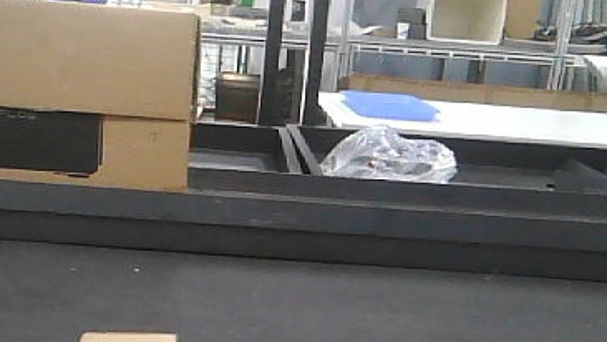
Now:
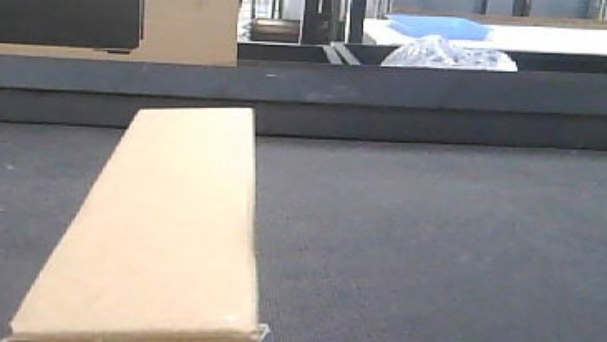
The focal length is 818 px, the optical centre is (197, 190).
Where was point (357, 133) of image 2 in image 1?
[295, 254]
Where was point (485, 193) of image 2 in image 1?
[402, 328]
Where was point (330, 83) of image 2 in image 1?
[271, 210]
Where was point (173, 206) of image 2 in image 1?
out of view
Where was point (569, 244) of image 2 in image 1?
out of view
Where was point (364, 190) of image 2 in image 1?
[295, 323]
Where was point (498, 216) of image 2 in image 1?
out of view
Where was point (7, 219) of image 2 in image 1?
out of view
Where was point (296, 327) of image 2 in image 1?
out of view
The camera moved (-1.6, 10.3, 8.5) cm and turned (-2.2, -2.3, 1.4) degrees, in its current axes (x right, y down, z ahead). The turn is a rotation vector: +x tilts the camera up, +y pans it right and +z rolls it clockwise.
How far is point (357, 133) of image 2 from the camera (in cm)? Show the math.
Match in image 1: (295, 254)
Lens distortion: small
Without the rotation = (295, 254) rotated by (2.2, 2.3, -1.4) degrees = (329, 220)
Disparity in y = 220 - 133 = 87 px
Pixels from centre = 220 - 190 = 30 px
Depth = (focal length × move down - pixels from centre × move ahead) / disparity = (818 × 10.3 - 30 × 8.5) / 87 = (8425.4 - 255) / 87 = 8170.4 / 87 = 93.9 cm
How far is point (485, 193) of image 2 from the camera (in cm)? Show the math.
Match in image 1: (402, 328)
Lens distortion: small
Without the rotation = (402, 328) rotated by (2.2, 2.3, -1.4) degrees = (439, 292)
Disparity in y = 292 - 193 = 99 px
Pixels from centre = 292 - 190 = 102 px
Depth = (focal length × move down - pixels from centre × move ahead) / disparity = (818 × 10.3 - 102 × 8.5) / 99 = (8425.4 - 867) / 99 = 7558.4 / 99 = 76.3 cm
